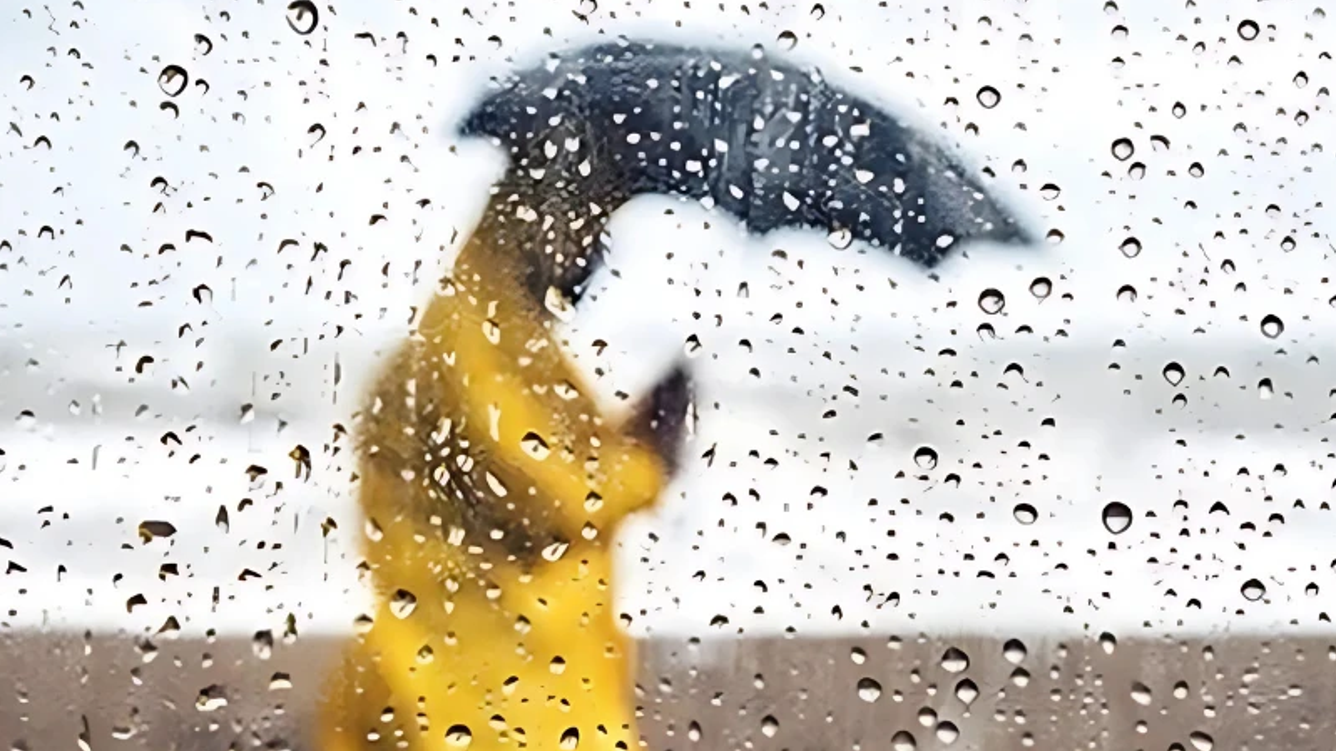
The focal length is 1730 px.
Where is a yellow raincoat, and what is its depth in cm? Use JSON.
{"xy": [495, 626], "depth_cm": 257.0}
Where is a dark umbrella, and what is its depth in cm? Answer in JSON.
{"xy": [738, 144], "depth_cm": 256.2}
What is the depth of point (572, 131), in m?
2.567
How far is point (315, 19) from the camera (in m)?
2.551
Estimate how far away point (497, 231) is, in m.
2.556
